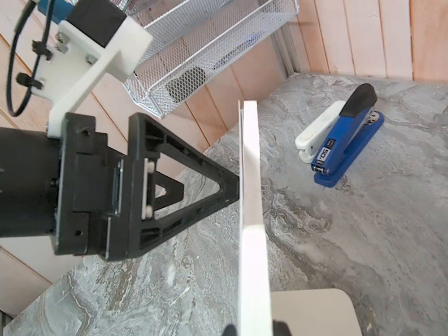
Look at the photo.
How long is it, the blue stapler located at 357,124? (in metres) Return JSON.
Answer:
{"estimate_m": 0.150}
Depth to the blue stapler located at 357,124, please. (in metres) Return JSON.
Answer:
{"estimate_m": 0.429}
